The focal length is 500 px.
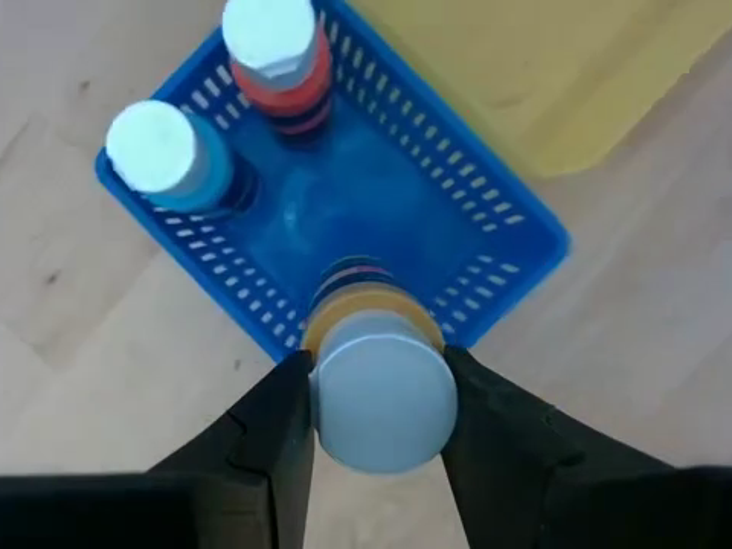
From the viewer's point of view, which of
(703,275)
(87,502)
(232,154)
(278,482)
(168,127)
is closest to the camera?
(87,502)

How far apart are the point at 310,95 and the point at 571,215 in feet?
0.477

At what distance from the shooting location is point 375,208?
242 millimetres

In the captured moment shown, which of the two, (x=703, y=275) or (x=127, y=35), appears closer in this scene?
(x=127, y=35)

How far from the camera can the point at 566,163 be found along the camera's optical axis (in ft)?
0.804

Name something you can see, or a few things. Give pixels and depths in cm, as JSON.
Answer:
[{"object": "red bottle", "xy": [275, 61], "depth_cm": 14.0}, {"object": "blue tray", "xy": [441, 214], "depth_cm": 24.2}, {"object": "blue bottle", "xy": [160, 153], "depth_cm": 13.7}]

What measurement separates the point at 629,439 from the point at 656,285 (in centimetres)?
7.8

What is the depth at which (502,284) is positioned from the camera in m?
0.195

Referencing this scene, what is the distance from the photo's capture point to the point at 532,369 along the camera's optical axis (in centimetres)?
25.2

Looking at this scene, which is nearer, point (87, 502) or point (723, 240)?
point (87, 502)

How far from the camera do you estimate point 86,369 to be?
244 mm

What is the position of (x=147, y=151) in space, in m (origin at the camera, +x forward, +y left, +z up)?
(0.136, 0.063, 0.035)

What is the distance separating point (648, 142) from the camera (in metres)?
0.246

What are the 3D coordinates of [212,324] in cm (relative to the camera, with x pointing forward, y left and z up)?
(24.4, 7.8, -2.5)

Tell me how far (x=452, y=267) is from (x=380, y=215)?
0.043 m

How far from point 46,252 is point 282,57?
178 millimetres

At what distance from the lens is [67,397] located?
244 mm

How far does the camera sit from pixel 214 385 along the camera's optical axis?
247 mm
